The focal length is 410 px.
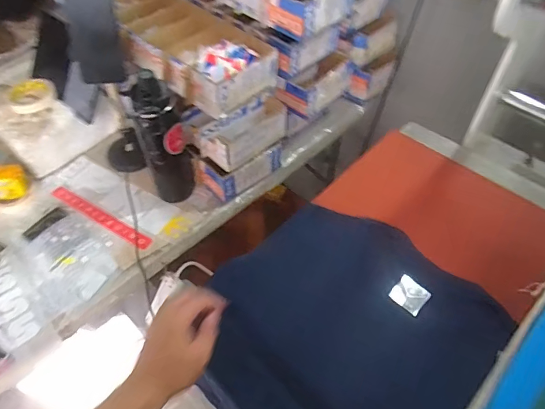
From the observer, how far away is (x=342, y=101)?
1023mm

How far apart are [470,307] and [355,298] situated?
0.516 ft

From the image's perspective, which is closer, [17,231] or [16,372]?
[16,372]

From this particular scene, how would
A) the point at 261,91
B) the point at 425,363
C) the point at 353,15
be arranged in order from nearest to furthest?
the point at 425,363
the point at 261,91
the point at 353,15

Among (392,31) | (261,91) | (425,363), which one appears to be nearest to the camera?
(425,363)

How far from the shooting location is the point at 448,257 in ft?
2.02

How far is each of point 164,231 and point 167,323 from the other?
363mm

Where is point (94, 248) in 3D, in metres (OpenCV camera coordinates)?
(-0.342, 0.084, 0.779)

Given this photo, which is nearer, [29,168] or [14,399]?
[29,168]

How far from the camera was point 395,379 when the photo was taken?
23.19 inches

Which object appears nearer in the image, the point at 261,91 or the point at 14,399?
the point at 261,91

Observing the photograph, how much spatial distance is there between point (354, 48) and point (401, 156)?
38.5cm

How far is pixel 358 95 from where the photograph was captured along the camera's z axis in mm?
1017

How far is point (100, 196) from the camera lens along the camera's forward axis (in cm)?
84.8

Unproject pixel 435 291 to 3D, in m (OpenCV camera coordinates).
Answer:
(0.237, 0.127, 0.605)

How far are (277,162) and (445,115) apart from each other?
18.65 inches

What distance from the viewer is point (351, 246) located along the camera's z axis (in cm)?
64.4

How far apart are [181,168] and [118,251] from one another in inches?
7.91

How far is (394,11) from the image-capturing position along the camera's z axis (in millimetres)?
993

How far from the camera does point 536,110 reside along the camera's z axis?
760 mm

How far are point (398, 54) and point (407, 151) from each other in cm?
38.8

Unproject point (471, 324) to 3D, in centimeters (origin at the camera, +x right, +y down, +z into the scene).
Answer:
(27.6, 16.7, 57.5)

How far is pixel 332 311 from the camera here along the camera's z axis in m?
0.62
